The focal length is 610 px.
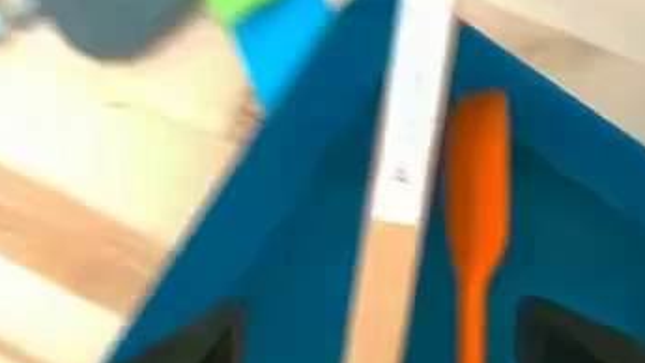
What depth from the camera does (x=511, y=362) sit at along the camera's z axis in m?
0.236

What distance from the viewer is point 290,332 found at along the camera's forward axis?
0.251 metres

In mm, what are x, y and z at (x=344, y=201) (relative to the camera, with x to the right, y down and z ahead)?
(9, 8, 246)

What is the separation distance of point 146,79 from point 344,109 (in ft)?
0.293

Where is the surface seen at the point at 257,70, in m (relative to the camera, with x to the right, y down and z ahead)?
(-0.026, -0.044, 0.245)

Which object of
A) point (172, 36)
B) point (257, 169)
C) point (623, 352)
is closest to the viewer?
point (623, 352)

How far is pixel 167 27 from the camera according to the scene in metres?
0.254

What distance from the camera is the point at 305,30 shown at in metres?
0.241

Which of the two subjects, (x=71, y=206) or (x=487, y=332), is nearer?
(x=487, y=332)

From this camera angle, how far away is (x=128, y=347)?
202 millimetres

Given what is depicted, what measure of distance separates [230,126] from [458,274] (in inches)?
4.32

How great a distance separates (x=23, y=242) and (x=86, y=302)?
0.040 m

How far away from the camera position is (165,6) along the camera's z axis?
251mm

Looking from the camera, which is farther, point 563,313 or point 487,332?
point 487,332

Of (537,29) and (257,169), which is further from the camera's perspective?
(537,29)

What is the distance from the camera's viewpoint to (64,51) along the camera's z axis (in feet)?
0.875

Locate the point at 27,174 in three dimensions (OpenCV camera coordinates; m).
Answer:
(-0.132, -0.003, 0.271)

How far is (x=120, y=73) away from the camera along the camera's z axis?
0.262m

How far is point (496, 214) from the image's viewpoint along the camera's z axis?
20.6cm

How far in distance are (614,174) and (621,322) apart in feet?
0.212

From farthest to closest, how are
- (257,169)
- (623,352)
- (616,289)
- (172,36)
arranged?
(172,36)
(616,289)
(257,169)
(623,352)

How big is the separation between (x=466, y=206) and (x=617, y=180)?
0.050m

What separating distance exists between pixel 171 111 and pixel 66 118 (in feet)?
0.161
